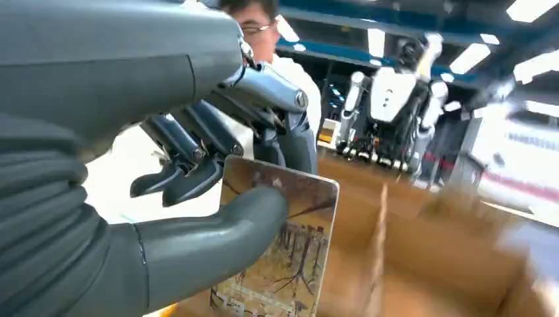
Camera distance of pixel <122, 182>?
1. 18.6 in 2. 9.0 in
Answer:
1
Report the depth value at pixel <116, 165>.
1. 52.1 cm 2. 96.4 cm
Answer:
1
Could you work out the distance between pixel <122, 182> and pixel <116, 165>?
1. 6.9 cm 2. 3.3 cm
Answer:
1
